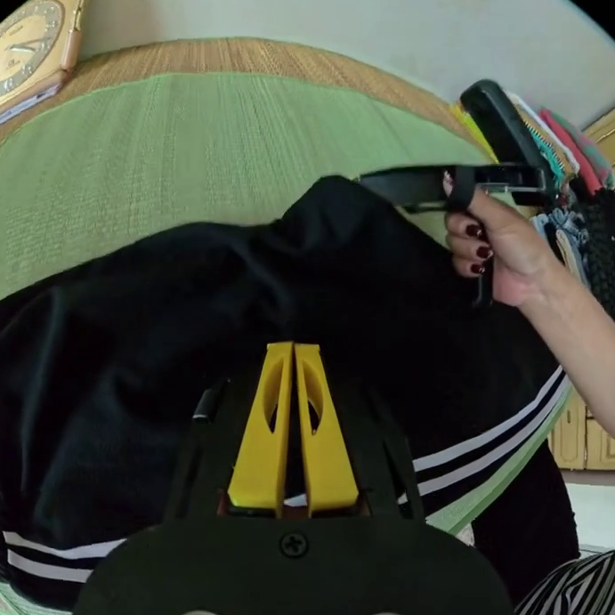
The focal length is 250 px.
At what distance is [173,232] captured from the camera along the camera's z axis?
0.196 m

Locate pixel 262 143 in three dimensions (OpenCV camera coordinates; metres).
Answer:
(-0.049, -0.196, 0.266)

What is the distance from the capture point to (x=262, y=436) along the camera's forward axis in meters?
0.072

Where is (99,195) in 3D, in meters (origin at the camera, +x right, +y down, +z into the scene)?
(-0.199, -0.122, 0.185)

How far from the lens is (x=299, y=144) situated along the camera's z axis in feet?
0.928

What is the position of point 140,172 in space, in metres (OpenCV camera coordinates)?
(-0.166, -0.148, 0.207)

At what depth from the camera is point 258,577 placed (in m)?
0.030

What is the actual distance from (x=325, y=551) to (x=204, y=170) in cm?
29.5

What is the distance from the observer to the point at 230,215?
22.1 cm

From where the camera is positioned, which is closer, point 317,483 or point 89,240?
point 317,483

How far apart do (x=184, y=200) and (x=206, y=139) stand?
100 millimetres

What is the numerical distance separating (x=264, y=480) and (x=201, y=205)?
0.231 meters

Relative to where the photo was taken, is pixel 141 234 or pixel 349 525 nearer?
pixel 349 525

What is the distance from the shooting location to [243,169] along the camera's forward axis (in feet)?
0.799

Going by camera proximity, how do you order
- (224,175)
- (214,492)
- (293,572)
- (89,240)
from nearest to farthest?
(293,572), (214,492), (89,240), (224,175)

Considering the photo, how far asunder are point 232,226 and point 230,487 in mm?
203

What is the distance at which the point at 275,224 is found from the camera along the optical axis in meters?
0.223

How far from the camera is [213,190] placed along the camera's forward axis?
22.4 centimetres

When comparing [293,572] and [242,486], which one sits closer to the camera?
[293,572]

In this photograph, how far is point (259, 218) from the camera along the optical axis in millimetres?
229

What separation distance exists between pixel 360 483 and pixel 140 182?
0.291m

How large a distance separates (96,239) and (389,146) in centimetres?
40.7

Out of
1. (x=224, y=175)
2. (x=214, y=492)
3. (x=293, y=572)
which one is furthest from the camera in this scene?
(x=224, y=175)
